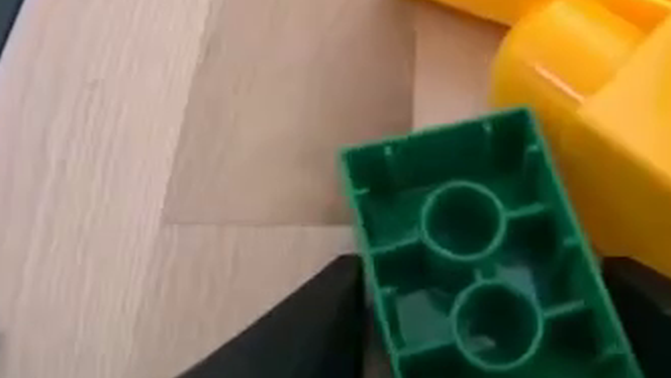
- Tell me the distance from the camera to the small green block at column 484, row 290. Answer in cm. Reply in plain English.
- The small green block at column 484, row 290 sits about 8.7 cm away.
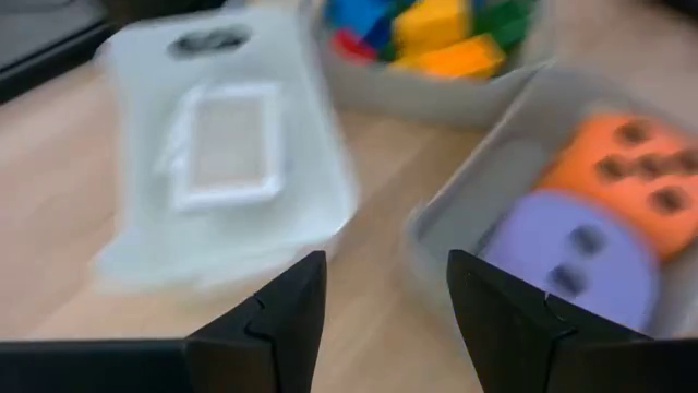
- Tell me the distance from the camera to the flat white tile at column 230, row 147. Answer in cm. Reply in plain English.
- The flat white tile at column 230, row 147 sits about 23.5 cm away.
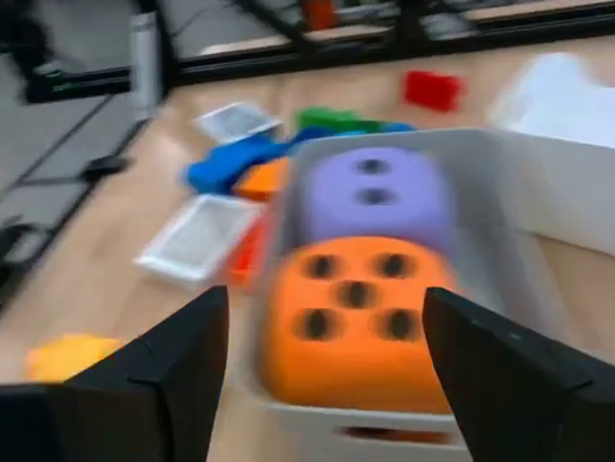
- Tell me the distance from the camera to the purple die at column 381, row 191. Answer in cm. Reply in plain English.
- The purple die at column 381, row 191 sits about 22.8 cm away.
